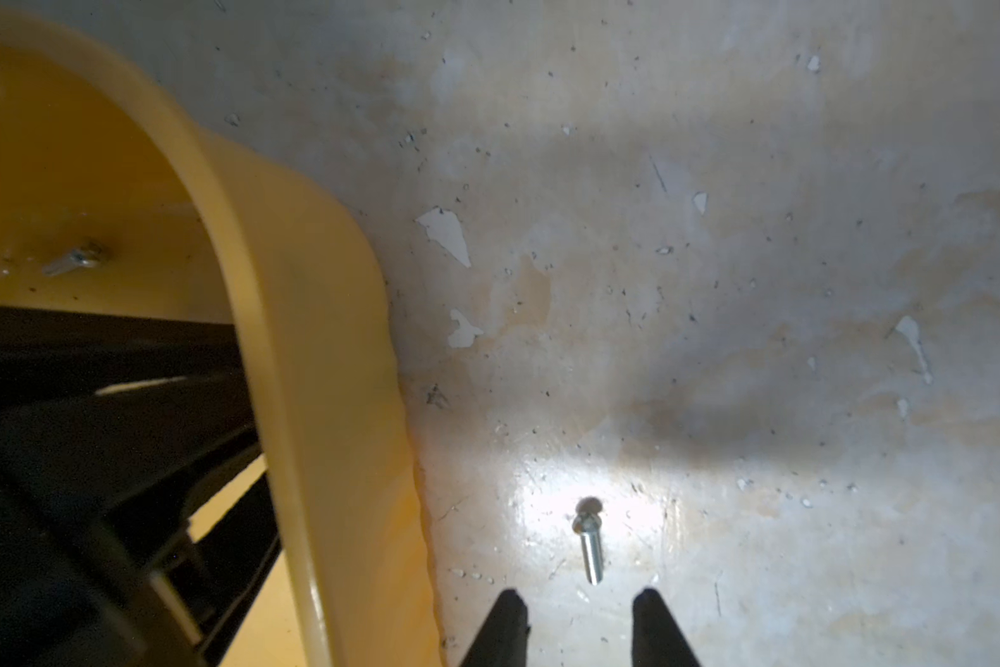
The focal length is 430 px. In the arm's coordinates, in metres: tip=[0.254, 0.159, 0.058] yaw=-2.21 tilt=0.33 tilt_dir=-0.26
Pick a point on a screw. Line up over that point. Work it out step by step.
Screw: at (587, 523)
Spot straight below the gripper: (575, 512)
Offset right in the picture ≈ 0.004 m
Offset up in the picture ≈ -0.003 m
Picture right, in the arm's axes = (cos(yaw), sin(yaw)) = (cos(-2.21), sin(-2.21)) = (-0.597, -0.803)
Picture up, in the arm's axes = (-sin(yaw), cos(yaw)) = (0.803, -0.597)
Move = offset right × picture right + offset up × picture up = 0.004 × (-0.597, -0.803) + (-0.003) × (0.803, -0.597) = (-0.005, -0.001) m
Target = tip + move = (0.254, 0.159) + (-0.005, -0.001) = (0.249, 0.158) m
Distance to move = √((-0.005)² + (-0.001)²) = 0.005 m
Lined up before the move (within 0.02 m)? 0.005 < 0.02, so yes
